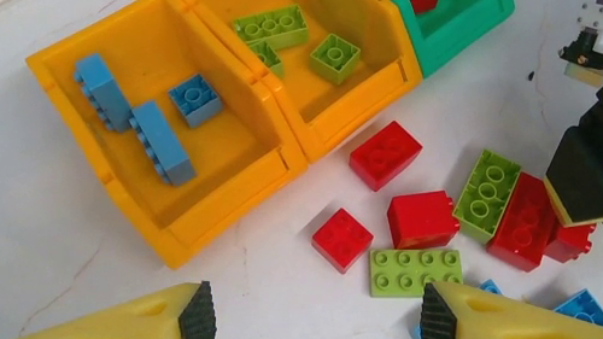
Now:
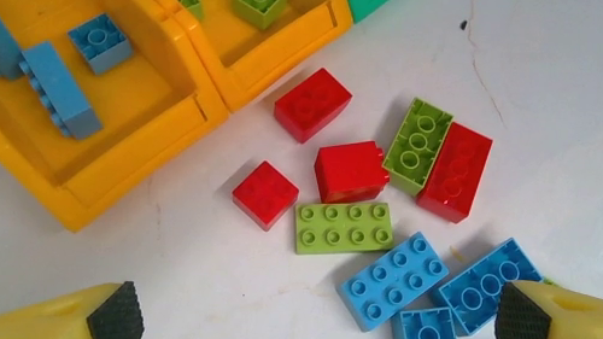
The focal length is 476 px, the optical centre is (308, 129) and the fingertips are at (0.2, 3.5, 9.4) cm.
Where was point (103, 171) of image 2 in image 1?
[199, 216]
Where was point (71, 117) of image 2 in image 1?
[172, 167]
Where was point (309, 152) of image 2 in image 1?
[382, 200]
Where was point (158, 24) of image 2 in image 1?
[248, 87]
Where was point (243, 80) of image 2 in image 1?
[321, 133]
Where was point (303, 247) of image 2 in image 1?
[377, 291]
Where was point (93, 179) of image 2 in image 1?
[191, 223]
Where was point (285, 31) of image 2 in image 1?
[359, 89]
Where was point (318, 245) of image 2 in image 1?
[392, 289]
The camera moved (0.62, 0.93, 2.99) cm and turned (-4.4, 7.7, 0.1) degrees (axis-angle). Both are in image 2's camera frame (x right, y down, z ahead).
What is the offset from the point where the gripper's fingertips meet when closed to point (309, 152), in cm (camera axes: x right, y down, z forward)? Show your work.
Same point in image 1: (382, 200)
Lens distortion: small
Corrected for the turn = (382, 200) rotated by (4.4, -7.7, -0.1) degrees = (317, 162)
Disparity in y = 162 - 152 = 10 px
Pixels from centre = 162 - 129 = 33 px
Depth = (focal length * move down - pixels from centre * move ahead) / disparity = (476 * 0.93 - 33 * 2.99) / 10 = (442.68 - 98.67) / 10 = 344.01 / 10 = 34.4 cm
Right of the camera = (x - centre x) * depth / focal length = (309 - 308) * 34.4 / 476 = 0.1 cm
Down from the camera = (y - centre y) * depth / focal length = (152 - 129) * 34.4 / 476 = 1.7 cm
Offset = (right, down, depth) - fingertips = (0.1, 1.7, 34.4) - (0.2, 3.5, 9.4) = (-0.1, -1.8, 25.0) cm
Between the fingers? no
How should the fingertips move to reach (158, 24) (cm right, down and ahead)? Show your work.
Same point in image 1: (248, 87)
Lens distortion: small
Corrected for the turn = (248, 87) rotated by (4.4, -7.7, -0.1) degrees = (180, 48)
Disparity in y = 48 - 24 = 24 px
Pixels from centre = 48 - 129 = -81 px
Depth = (focal length * move down - pixels from centre * move ahead) / disparity = (476 * 0.93 - (-81) * 2.99) / 24 = (442.68 - (-242.19)) / 24 = 684.87 / 24 = 28.5 cm
Right of the camera = (x - centre x) * depth / focal length = (158 - 308) * 28.5 / 476 = -9.0 cm
Down from the camera = (y - centre y) * depth / focal length = (24 - 129) * 28.5 / 476 = -6.3 cm
Offset = (right, down, depth) - fingertips = (-9.0, -6.3, 28.5) - (0.2, 3.5, 9.4) = (-9.2, -9.8, 19.1) cm
Between the fingers? no
